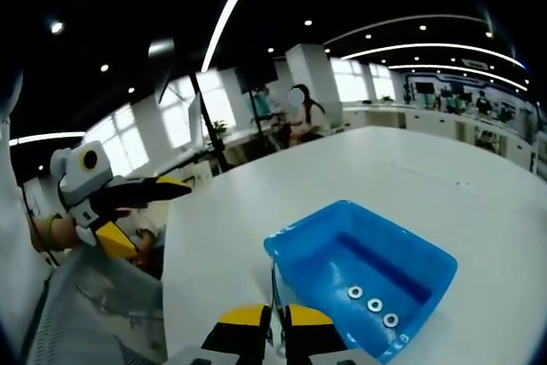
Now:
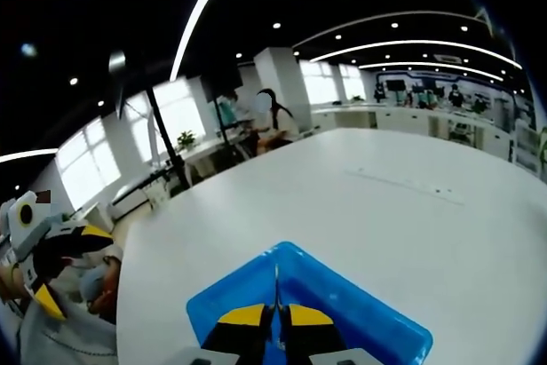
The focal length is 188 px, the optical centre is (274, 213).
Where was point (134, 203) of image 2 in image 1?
hidden
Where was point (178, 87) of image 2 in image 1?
[209, 78]
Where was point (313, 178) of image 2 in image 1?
[351, 167]
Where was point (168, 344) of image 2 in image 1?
[224, 293]
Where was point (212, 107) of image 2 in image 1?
[247, 98]
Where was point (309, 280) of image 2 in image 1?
[358, 233]
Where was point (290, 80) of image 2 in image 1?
[321, 77]
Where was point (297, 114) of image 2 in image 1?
[328, 110]
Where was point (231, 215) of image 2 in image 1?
[279, 191]
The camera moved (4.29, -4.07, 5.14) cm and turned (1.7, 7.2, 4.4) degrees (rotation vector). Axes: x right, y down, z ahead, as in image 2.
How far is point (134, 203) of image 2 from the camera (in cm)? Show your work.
Match in image 1: hidden, so can't triangulate
Estimated depth: about 332.8 cm
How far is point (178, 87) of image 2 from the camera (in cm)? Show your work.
Match in image 1: (209, 78)
Lens distortion: too large to triangulate
Estimated depth: about 301.7 cm
